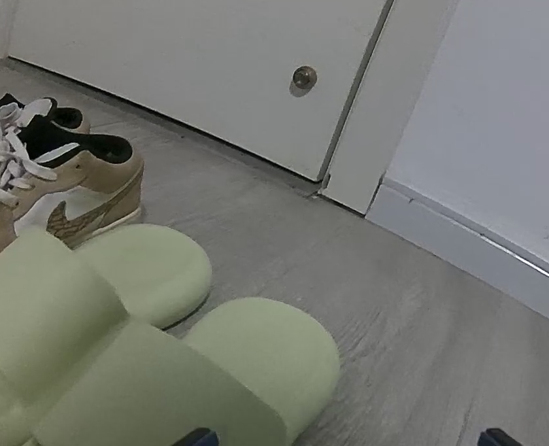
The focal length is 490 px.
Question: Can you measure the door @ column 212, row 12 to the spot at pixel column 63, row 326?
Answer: In the real scene, the door @ column 212, row 12 and the spot at pixel column 63, row 326 are separated by 20.7 inches, point to point.

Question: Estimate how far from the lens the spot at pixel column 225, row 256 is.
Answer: Measured from the camera, the spot at pixel column 225, row 256 is 17.2 inches away.

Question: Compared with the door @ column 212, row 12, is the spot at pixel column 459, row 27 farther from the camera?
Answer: No.

